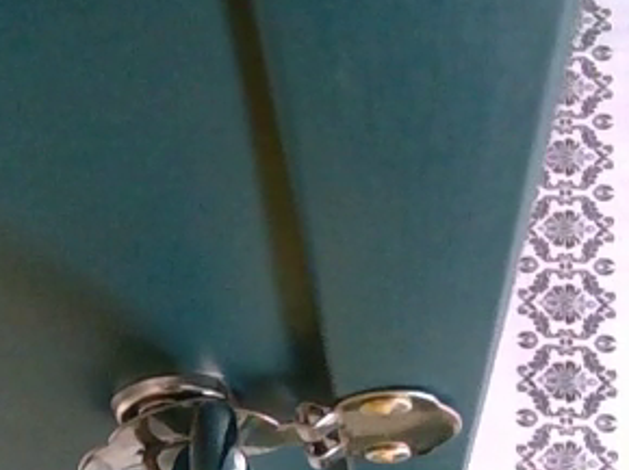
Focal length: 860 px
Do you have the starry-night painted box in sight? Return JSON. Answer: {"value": false}
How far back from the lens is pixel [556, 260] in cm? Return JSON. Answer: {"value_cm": 69.5}
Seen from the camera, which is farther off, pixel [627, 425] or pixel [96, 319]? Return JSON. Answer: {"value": "pixel [627, 425]"}
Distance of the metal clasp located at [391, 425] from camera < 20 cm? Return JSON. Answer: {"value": true}
